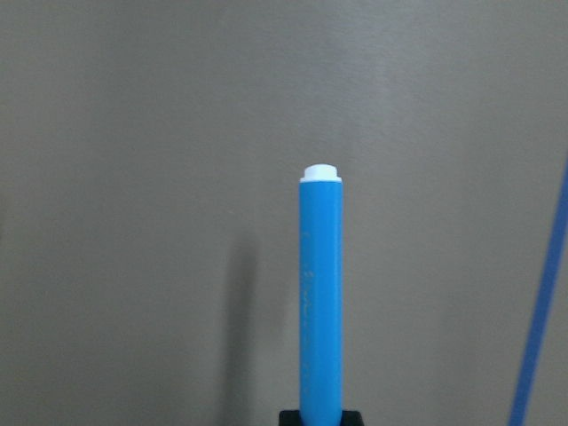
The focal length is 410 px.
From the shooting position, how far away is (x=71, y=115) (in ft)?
0.72

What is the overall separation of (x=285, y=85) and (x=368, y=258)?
0.359 feet

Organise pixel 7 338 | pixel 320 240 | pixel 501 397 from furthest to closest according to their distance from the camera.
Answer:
pixel 501 397 → pixel 7 338 → pixel 320 240

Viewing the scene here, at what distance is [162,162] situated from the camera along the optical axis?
22.4 cm

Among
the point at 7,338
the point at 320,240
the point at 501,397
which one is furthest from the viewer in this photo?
the point at 501,397

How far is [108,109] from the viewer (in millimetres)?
222

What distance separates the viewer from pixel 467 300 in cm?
24.0

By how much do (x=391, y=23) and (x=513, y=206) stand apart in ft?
0.43

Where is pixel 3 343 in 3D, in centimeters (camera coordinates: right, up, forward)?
(-14.7, -6.9, 21.3)

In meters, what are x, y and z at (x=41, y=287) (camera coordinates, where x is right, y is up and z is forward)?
(-0.129, -0.040, 0.216)

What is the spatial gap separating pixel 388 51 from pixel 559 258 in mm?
162

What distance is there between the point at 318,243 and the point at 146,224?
0.405ft

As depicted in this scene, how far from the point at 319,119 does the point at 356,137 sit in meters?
0.02

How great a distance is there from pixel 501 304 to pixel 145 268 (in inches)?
8.13

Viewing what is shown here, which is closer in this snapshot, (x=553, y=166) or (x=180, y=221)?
(x=180, y=221)

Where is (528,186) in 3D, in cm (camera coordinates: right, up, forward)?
(14.7, 1.5, 24.5)

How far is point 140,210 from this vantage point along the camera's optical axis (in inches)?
8.76

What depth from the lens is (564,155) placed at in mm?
248

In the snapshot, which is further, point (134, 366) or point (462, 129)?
point (462, 129)

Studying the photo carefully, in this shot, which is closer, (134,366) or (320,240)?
(320,240)

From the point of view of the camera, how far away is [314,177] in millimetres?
134

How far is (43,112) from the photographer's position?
21.9 centimetres

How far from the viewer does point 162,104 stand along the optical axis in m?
0.23
